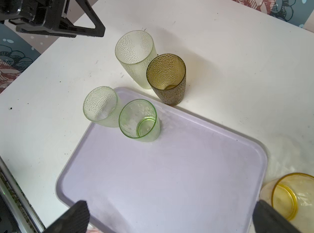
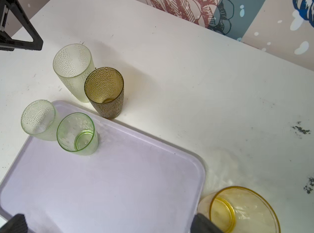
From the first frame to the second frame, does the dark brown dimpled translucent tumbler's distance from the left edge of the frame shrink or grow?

shrink

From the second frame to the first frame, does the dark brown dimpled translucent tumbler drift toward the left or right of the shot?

right

